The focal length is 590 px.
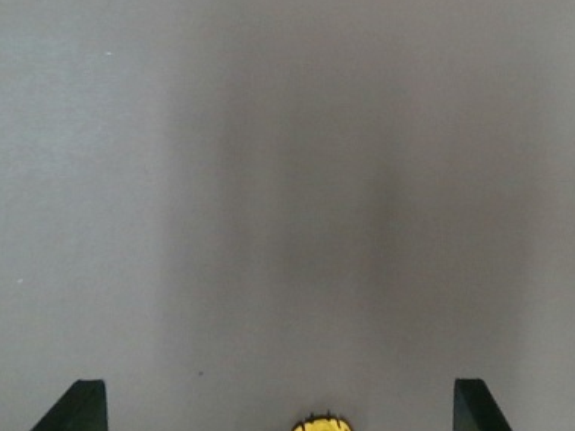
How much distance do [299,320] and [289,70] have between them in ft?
0.548

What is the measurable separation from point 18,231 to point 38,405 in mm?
108

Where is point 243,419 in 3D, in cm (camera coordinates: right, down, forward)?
(-2.9, 13.6, 40.7)

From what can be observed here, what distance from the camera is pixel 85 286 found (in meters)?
0.370

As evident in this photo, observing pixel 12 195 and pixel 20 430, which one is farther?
pixel 20 430

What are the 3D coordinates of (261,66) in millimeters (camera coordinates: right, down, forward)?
(-16, -96, 371)

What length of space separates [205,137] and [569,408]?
0.356 meters

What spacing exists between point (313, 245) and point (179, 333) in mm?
103

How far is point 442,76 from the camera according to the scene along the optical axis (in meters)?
0.399

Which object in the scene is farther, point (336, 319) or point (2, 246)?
point (336, 319)

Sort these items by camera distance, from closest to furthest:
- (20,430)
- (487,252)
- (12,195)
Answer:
(12,195), (20,430), (487,252)

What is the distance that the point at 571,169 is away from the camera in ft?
1.421

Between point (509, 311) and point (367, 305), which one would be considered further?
point (509, 311)

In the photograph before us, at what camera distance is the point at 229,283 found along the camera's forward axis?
389mm

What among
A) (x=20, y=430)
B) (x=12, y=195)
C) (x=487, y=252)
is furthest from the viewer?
(x=487, y=252)

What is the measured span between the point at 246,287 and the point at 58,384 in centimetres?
12.8

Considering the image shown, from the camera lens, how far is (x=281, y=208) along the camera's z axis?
15.30 inches

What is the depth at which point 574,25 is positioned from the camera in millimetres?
415

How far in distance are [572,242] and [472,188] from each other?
0.323ft

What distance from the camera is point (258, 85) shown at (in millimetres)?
373

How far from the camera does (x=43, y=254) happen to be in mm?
361

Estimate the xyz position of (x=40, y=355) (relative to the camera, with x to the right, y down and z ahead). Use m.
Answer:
(-0.149, 0.084, 0.371)

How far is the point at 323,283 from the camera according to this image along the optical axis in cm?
40.3
